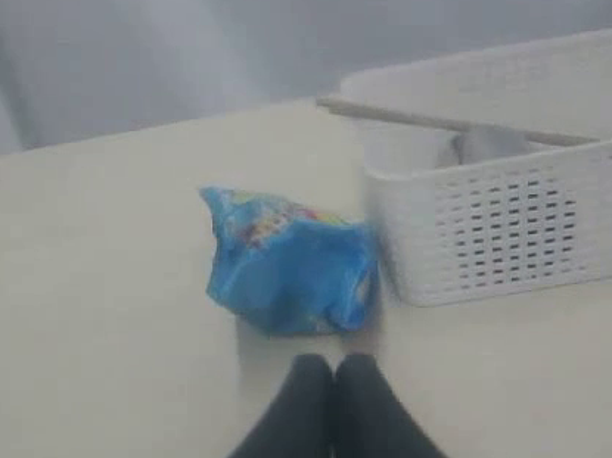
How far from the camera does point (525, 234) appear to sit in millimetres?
395

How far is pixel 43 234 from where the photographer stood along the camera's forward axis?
22.64 inches

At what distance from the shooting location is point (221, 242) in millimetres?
376

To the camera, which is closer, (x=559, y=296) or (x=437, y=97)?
(x=559, y=296)

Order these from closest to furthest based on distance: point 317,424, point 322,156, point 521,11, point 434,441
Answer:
1. point 317,424
2. point 434,441
3. point 322,156
4. point 521,11

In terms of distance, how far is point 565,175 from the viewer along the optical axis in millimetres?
369

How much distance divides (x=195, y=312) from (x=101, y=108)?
0.478 m

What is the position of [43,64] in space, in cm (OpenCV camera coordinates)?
(-29.4, -18.6, 83.5)

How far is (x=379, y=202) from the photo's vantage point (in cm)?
38.4

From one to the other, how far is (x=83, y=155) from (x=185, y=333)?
31.7 centimetres

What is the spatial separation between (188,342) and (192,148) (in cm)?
27.6

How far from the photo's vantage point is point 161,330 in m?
0.448

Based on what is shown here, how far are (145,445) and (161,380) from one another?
0.045m

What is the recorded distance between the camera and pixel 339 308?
1.248 ft

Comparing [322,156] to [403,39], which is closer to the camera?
[322,156]

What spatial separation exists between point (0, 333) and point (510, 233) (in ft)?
1.061

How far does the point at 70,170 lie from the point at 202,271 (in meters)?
0.242

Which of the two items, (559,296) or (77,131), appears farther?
(77,131)

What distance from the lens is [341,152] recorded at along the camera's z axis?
614 mm

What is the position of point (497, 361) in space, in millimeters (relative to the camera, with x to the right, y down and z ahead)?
(101, 70, 378)

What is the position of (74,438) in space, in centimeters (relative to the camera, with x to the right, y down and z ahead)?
(-12.0, 10.9, 38.5)

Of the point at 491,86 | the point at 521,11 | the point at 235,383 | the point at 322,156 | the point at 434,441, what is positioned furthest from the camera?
the point at 521,11

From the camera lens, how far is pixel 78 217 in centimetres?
59.2
